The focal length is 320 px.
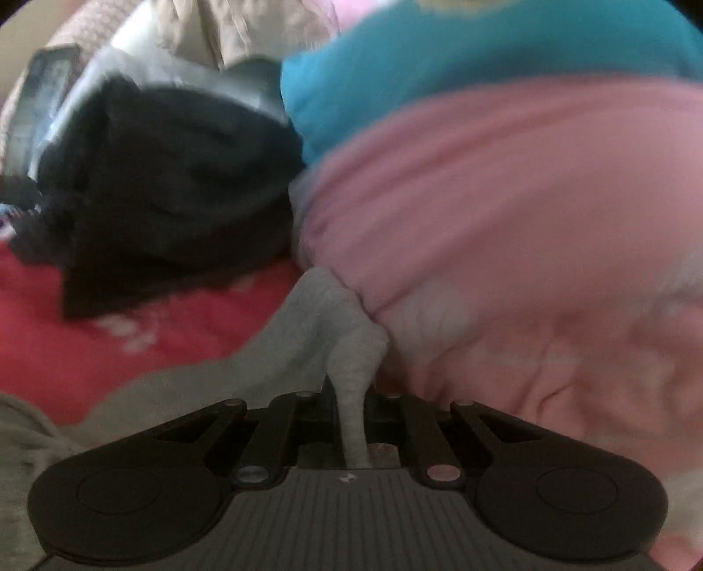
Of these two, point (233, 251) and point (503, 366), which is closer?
point (503, 366)

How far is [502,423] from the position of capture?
0.074 meters

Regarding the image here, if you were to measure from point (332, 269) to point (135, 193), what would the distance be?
10.5cm

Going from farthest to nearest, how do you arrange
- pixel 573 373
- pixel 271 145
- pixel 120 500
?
pixel 271 145 > pixel 573 373 > pixel 120 500

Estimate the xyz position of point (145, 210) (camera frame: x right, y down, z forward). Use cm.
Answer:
(-9.9, -4.2, 13.3)

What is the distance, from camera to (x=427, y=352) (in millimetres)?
129

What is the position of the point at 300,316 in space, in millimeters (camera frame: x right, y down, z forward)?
(-21, 9, 140)

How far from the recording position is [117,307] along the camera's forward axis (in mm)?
151

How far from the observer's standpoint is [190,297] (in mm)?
185

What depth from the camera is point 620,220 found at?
0.075 m

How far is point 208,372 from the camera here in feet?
0.450

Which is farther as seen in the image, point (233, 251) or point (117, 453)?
point (233, 251)

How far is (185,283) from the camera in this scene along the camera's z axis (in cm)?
17.7

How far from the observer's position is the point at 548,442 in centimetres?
6.0

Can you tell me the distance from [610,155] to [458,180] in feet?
0.197

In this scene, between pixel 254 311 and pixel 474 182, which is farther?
pixel 254 311

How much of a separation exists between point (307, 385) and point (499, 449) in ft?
0.289

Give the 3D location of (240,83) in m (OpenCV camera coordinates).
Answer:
(-0.110, -0.219, 0.268)

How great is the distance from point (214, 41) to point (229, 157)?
15.5 centimetres

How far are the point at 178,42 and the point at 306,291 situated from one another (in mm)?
251

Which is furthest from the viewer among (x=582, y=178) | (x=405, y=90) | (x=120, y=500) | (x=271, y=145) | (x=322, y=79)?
(x=271, y=145)

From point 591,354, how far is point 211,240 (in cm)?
19.5

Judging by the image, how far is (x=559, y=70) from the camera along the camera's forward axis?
0.082 m
